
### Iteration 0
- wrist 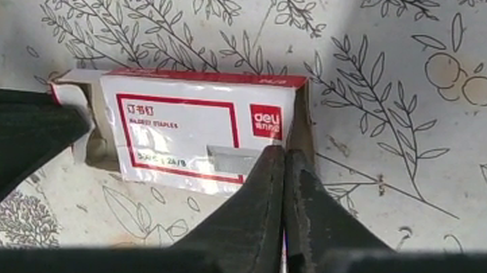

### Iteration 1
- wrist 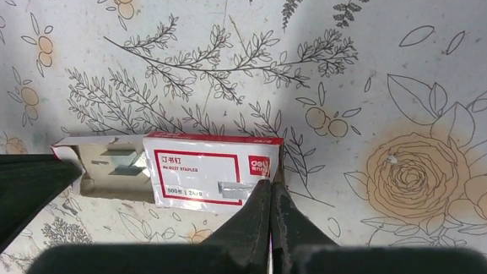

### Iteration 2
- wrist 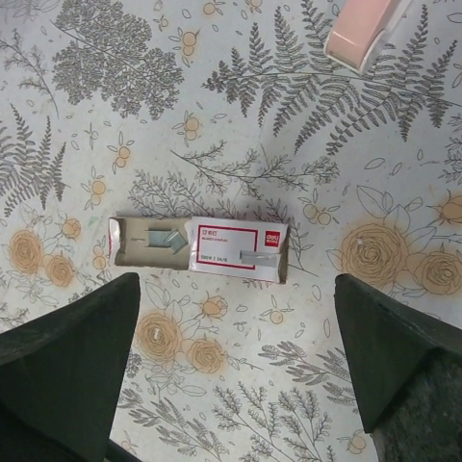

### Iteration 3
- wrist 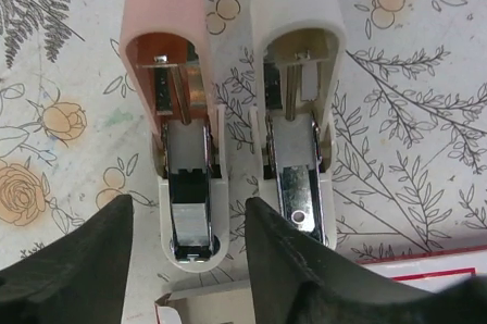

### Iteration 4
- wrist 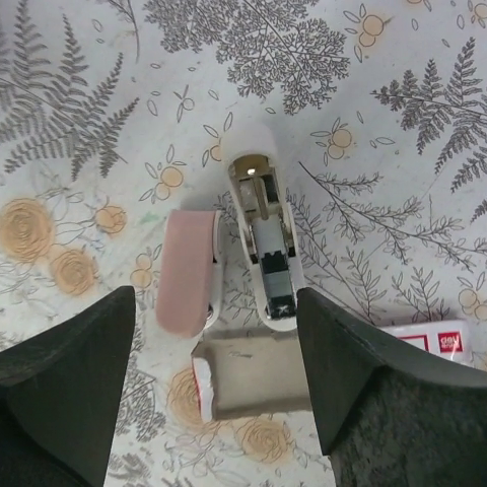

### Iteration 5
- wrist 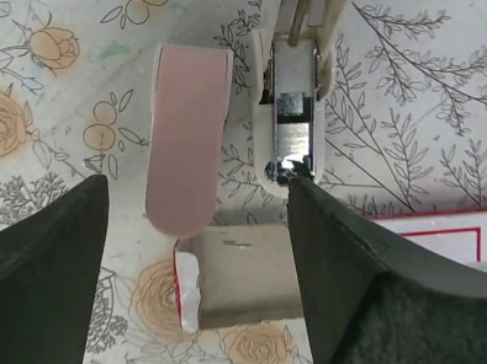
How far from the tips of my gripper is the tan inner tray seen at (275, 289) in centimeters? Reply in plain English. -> Looks like 8.2 cm.
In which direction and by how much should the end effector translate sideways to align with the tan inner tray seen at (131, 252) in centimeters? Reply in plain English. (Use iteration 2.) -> It's 8.4 cm to the left.
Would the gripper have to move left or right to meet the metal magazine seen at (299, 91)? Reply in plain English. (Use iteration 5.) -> That's right.
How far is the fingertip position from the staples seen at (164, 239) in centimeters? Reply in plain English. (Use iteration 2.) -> 14.6 cm away.
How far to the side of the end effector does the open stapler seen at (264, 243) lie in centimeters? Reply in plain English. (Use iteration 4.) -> Looks like 2.5 cm to the right.
